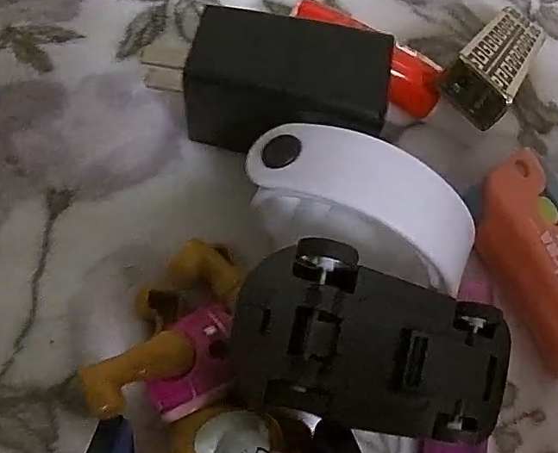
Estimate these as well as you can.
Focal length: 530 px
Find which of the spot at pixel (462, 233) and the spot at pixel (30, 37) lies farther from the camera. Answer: the spot at pixel (30, 37)
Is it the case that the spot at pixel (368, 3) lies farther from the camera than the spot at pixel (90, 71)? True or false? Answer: true
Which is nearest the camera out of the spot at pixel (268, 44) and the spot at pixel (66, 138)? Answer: the spot at pixel (268, 44)
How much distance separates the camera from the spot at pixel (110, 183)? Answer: approximately 150mm
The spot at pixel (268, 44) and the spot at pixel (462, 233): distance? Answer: approximately 66mm
